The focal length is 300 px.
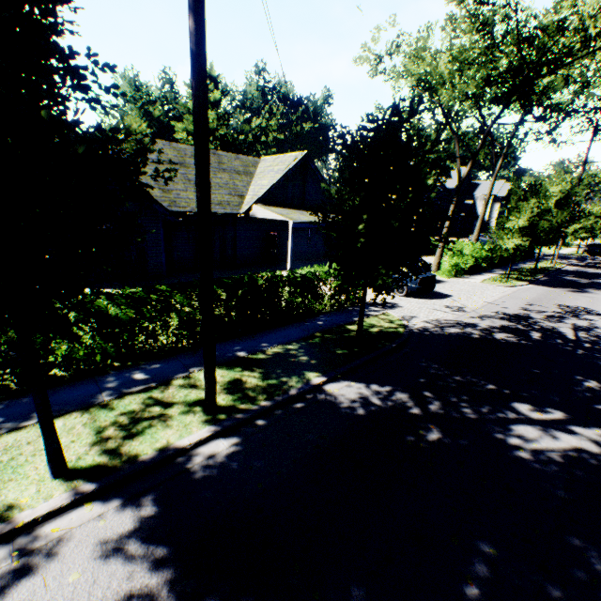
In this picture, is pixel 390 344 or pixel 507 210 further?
pixel 507 210

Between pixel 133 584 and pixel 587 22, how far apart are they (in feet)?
74.4

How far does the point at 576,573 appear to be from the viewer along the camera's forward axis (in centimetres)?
356

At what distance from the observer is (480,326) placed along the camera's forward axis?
11.6m

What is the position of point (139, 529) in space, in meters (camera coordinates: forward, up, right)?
(3.79, -2.88, -2.03)

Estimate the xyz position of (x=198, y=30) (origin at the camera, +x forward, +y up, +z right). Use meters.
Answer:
(4.02, 3.61, -1.36)

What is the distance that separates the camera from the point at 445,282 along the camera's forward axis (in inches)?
755

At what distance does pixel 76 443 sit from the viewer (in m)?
4.89

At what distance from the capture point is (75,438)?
5.00 metres

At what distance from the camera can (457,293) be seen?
1617 centimetres

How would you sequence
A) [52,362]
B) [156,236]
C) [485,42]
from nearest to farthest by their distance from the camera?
[52,362], [156,236], [485,42]

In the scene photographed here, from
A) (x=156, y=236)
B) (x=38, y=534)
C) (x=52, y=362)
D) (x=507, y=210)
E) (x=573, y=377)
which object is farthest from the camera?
(x=507, y=210)

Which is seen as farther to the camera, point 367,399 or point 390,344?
point 390,344

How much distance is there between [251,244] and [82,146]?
61.0 feet

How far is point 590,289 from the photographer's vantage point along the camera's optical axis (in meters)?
19.5

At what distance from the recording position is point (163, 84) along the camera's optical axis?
2287 inches

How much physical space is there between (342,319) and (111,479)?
831 centimetres

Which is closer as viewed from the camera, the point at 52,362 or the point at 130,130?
the point at 130,130

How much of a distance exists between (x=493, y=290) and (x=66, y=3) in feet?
65.5

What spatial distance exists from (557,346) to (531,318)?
121 inches

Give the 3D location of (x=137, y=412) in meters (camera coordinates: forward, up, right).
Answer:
(5.68, -2.12, -3.08)

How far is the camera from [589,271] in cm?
2708

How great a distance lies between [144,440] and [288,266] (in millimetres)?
13771
